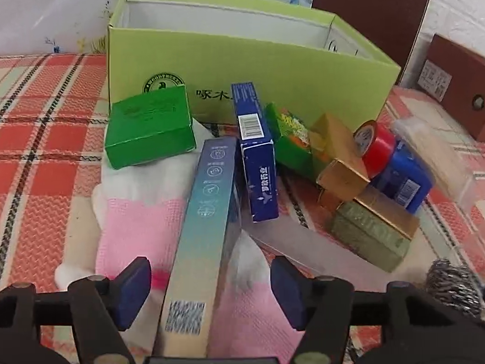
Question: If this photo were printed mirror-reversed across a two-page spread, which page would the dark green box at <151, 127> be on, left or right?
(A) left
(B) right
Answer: (B)

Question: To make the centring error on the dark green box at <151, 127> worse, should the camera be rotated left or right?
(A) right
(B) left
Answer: (A)

